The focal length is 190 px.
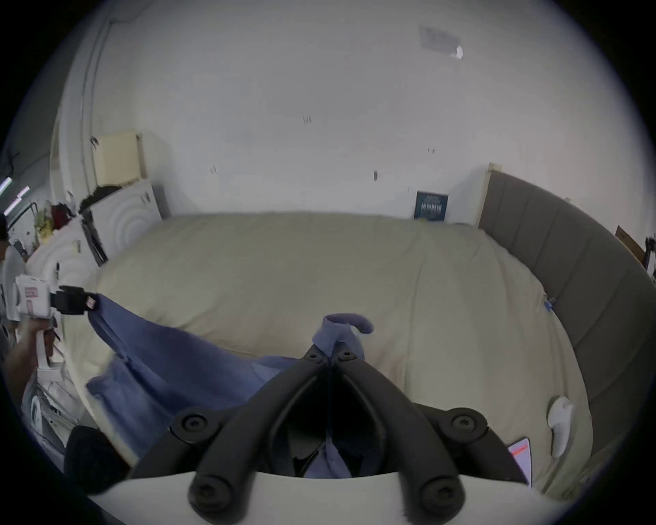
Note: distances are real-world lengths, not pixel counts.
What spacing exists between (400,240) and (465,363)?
494mm

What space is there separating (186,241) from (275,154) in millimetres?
633

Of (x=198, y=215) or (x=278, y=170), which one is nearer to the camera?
(x=278, y=170)

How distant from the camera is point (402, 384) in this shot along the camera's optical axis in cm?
27.1

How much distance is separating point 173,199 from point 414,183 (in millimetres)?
1714

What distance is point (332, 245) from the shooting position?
2.193ft

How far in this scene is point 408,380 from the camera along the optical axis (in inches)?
10.80

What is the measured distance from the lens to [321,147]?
854mm

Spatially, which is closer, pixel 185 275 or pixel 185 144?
pixel 185 275

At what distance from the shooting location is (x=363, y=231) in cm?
76.9

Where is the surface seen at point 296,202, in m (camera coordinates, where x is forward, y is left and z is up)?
(1.034, 0.178, 0.332)

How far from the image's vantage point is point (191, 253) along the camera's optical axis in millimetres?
647

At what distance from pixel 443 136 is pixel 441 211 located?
392 millimetres

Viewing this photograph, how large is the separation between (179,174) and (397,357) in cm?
164.6

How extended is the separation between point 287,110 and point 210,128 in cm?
52.2

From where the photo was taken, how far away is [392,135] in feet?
2.496

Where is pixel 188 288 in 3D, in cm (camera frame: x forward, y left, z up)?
(47.7, 41.3, -7.6)

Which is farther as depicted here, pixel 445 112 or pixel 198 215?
pixel 198 215

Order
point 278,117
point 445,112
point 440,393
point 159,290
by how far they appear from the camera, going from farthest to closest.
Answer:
1. point 278,117
2. point 445,112
3. point 159,290
4. point 440,393

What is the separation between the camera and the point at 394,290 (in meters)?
0.464

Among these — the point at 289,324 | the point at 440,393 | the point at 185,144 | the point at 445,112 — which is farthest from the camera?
the point at 185,144

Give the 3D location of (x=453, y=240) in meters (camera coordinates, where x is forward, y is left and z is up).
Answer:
(0.684, -0.512, 0.092)

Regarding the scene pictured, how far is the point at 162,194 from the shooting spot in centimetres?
117.6
